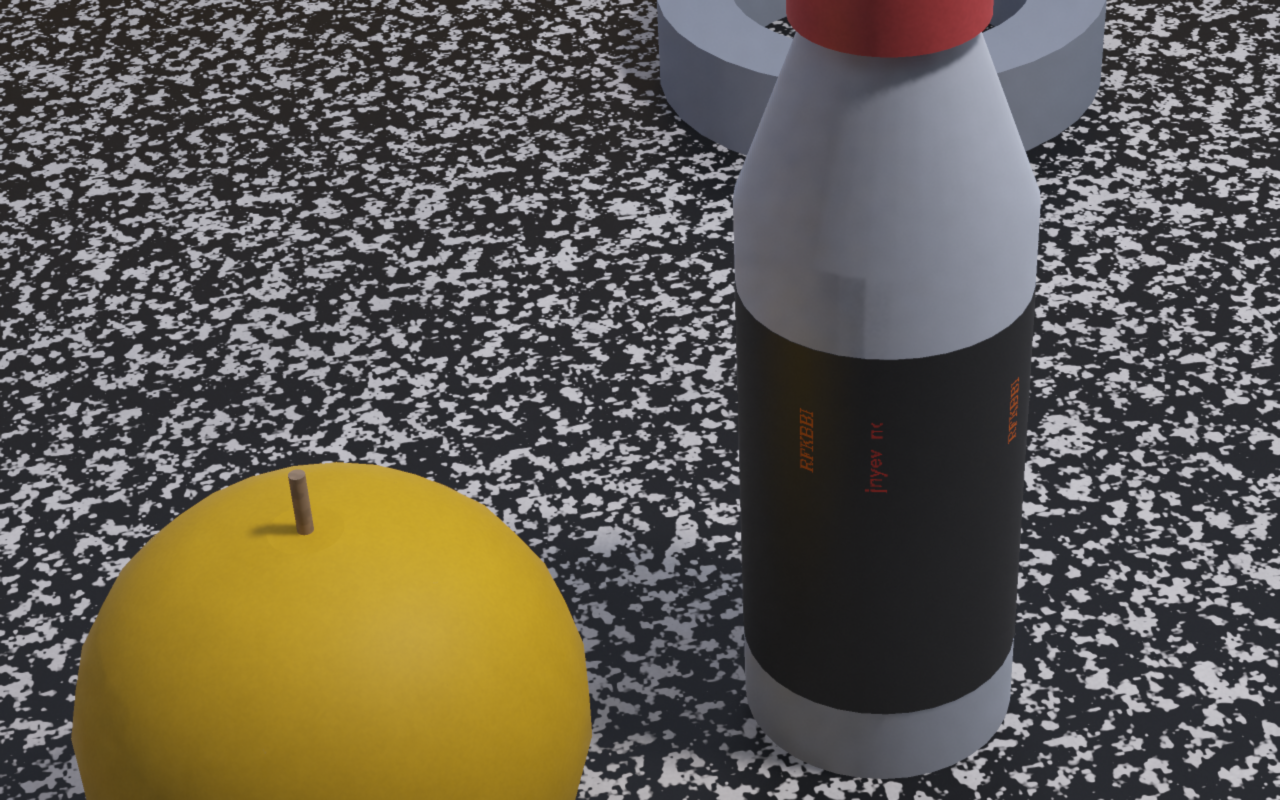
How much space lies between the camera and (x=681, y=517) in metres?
0.463

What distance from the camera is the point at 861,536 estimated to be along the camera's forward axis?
37.2 centimetres

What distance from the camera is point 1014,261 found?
352 mm

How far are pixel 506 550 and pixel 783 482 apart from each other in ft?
0.155

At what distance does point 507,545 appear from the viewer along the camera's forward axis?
35.9cm

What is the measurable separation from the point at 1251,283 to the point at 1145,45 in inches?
4.51

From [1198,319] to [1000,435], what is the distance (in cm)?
15.7

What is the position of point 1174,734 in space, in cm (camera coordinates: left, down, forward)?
(-9.2, 5.8, 40.8)

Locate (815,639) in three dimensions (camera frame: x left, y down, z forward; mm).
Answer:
(-29, 39, 388)

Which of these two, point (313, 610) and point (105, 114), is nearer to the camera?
point (313, 610)

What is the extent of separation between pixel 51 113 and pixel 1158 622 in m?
0.326

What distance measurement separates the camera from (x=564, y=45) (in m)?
0.630

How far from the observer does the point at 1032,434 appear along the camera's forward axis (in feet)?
1.575

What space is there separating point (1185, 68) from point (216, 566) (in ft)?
1.135

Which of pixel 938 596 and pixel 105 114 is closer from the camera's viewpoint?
pixel 938 596

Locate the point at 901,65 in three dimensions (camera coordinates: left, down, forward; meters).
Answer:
(-0.037, -0.047, 0.335)

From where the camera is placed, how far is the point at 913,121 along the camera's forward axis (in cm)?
33.8

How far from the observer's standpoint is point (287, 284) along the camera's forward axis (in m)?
0.539

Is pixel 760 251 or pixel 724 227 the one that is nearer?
pixel 760 251

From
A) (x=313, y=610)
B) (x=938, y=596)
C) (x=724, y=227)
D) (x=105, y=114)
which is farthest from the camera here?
(x=105, y=114)

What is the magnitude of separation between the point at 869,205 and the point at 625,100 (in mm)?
269

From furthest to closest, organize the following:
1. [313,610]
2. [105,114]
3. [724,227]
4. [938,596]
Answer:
[105,114] → [724,227] → [938,596] → [313,610]

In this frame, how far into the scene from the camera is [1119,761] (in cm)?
40.3
